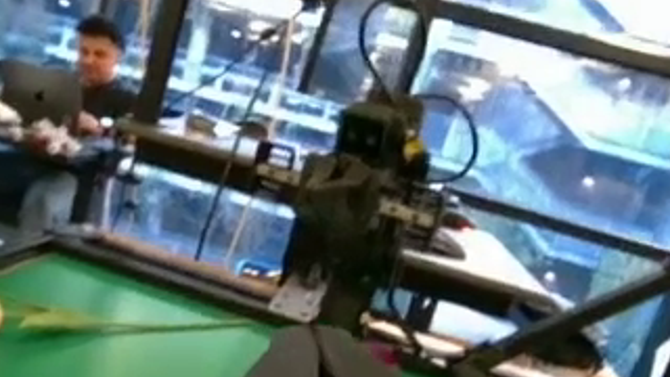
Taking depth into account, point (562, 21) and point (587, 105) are 0.42 metres apart.
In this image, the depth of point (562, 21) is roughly 3.44 metres.
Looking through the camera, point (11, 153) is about 2.37 metres away.
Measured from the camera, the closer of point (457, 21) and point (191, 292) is point (191, 292).
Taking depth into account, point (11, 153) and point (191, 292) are 1.90 metres apart.
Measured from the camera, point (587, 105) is 3.49 metres away.
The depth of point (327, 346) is 0.10 metres.
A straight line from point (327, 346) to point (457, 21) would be 3.53 metres long.
